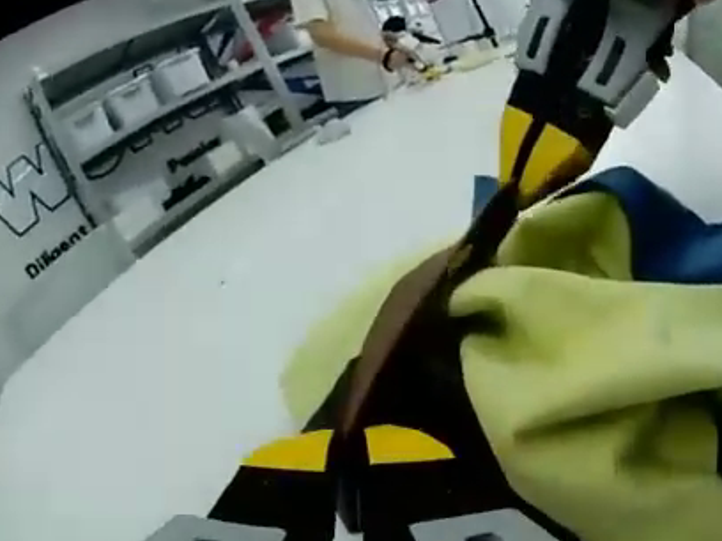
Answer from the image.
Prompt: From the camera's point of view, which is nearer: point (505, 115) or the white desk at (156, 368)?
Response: point (505, 115)

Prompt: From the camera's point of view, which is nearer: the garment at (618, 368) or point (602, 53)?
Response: garment at (618, 368)

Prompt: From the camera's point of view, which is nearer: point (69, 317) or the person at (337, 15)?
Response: point (69, 317)

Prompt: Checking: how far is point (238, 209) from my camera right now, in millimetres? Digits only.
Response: 766

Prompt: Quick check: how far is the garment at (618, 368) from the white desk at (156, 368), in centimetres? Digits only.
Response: 36.4

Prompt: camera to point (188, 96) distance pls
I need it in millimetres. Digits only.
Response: 1886

